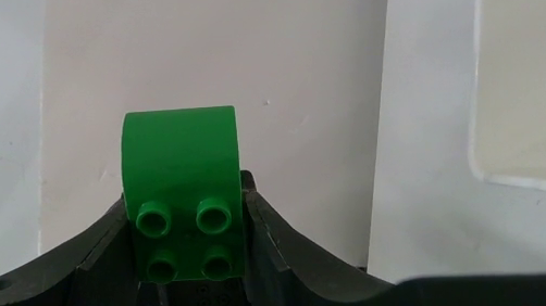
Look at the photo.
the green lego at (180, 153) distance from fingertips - 1.6 inches.
